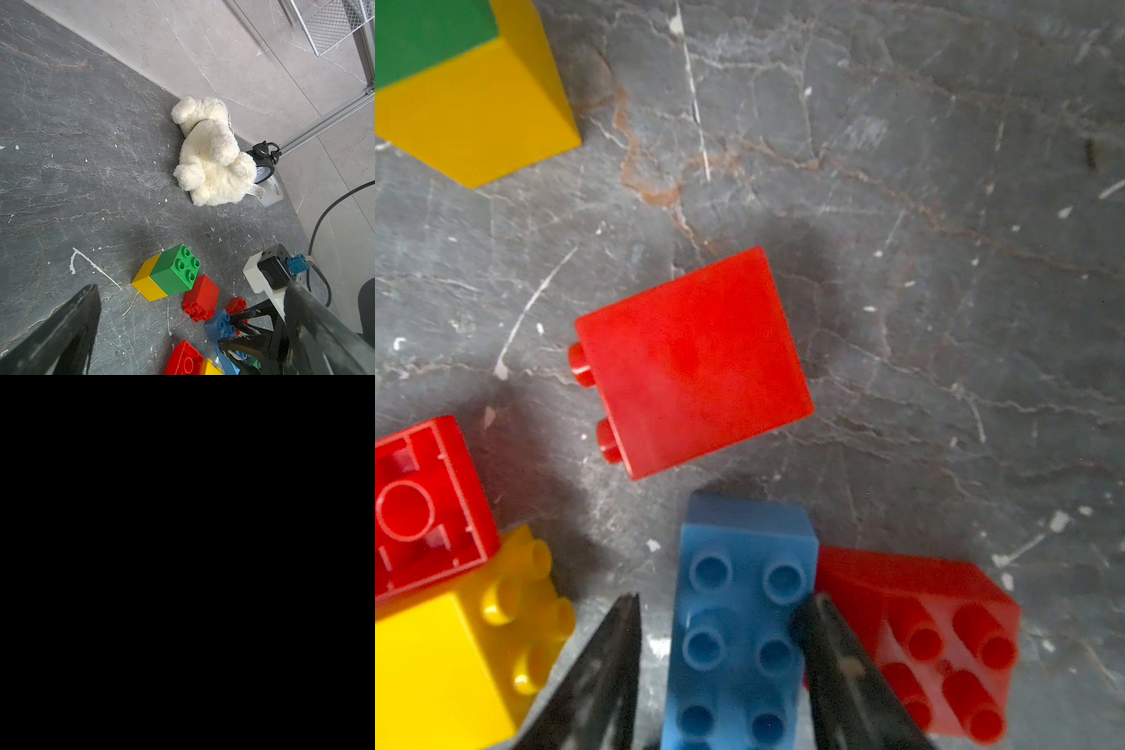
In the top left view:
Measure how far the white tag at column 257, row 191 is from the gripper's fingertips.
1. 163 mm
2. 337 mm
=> 2
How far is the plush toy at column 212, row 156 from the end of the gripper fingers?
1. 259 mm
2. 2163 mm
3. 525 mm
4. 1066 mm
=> 1
